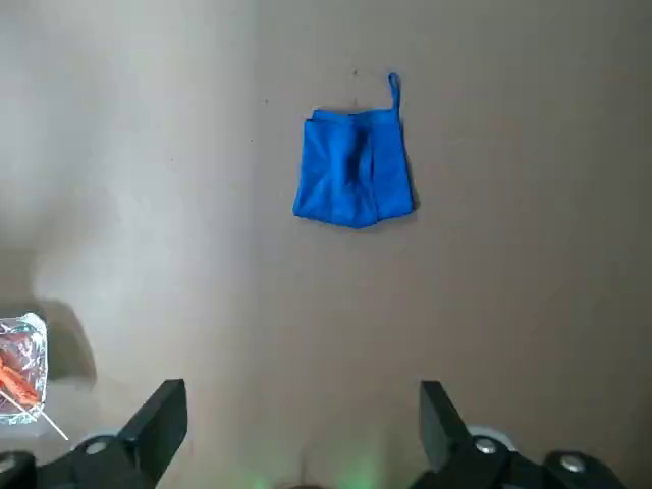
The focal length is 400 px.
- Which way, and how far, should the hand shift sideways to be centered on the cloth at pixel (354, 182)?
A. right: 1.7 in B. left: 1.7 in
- A.
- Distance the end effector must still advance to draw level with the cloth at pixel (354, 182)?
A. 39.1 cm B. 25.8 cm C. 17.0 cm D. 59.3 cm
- A.
